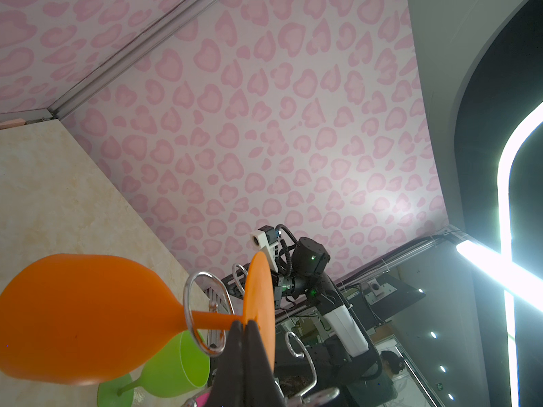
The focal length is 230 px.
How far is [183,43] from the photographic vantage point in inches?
22.12

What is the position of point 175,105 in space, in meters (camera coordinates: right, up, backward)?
(-0.273, 0.259, -0.616)

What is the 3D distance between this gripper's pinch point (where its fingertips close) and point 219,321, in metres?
0.024

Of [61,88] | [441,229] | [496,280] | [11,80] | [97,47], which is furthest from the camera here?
[441,229]

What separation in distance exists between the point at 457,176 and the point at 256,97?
9.253 ft

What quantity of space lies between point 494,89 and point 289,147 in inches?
87.35

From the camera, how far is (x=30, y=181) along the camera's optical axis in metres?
0.376

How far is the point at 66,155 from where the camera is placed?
19.13 inches

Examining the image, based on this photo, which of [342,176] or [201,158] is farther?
[342,176]

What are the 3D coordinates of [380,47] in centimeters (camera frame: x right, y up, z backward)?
(30.2, 41.1, -68.8)

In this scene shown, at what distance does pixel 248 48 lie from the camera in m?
0.604

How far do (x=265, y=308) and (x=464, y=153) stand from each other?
10.054ft

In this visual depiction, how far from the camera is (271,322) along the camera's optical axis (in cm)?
13.5

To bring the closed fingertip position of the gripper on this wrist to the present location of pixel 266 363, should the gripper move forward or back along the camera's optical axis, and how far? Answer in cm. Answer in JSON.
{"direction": "back", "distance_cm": 2.4}

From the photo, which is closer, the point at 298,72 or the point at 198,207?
the point at 298,72

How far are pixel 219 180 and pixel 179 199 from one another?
148mm

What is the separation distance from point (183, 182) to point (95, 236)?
29.9cm

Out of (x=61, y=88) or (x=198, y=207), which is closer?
(x=61, y=88)

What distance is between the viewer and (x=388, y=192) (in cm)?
89.6

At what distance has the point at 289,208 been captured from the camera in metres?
0.835

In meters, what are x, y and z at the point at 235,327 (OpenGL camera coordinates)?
(-0.014, -0.044, -0.086)

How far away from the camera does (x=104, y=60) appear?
502mm

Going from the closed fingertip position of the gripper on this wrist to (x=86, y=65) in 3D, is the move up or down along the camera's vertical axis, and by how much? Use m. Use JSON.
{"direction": "up", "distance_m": 0.344}

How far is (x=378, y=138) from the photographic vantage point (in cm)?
80.4

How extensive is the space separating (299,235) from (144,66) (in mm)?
710

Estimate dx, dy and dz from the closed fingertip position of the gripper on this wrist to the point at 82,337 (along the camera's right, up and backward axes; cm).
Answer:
(-9.0, -1.8, -1.9)

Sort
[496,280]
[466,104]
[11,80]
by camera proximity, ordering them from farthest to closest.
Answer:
[466,104]
[496,280]
[11,80]
